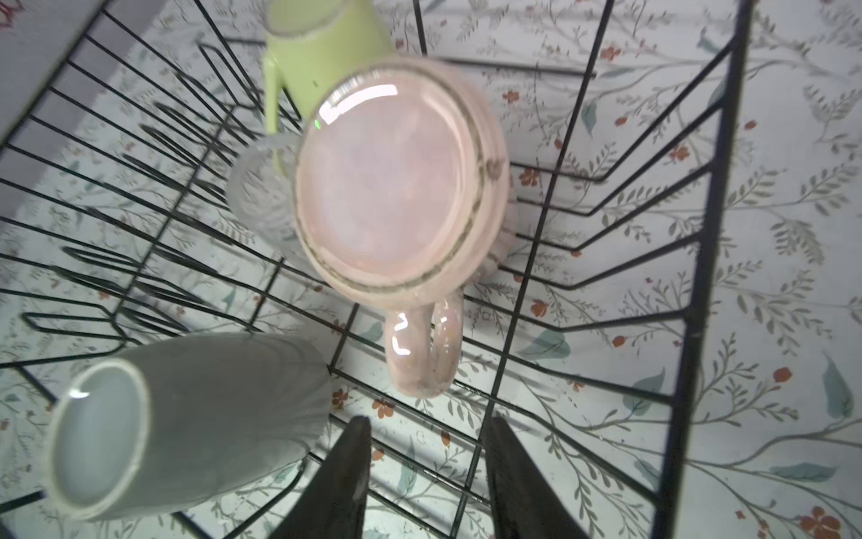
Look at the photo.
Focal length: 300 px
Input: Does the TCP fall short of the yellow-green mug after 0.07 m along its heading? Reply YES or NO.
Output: YES.
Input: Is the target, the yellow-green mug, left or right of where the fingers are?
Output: left
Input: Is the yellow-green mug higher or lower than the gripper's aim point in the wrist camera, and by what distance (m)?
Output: up: 0.117
